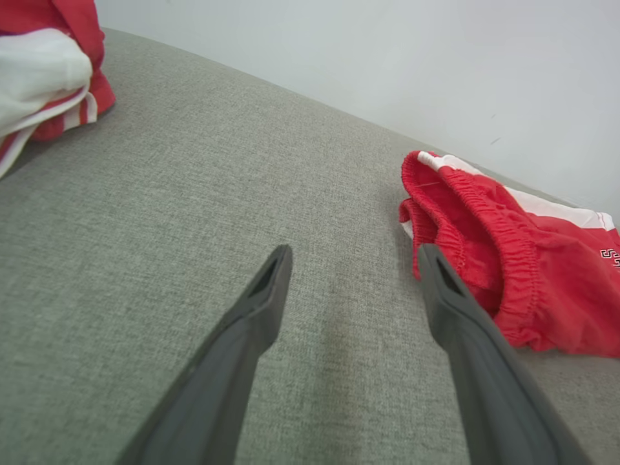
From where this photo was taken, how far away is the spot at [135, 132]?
Roughly 19.9 cm.

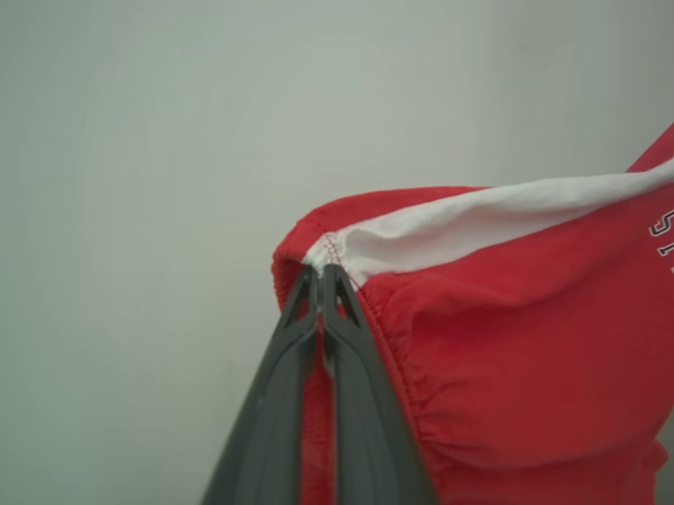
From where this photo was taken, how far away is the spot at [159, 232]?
Roughly 37.6 cm.

